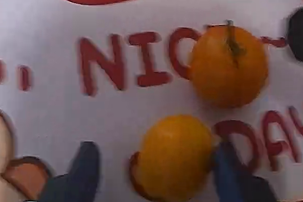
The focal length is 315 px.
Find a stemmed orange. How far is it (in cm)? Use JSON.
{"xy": [228, 65], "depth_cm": 13.2}
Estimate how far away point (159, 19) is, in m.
0.173
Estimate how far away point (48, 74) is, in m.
0.146
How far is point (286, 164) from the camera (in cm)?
14.9
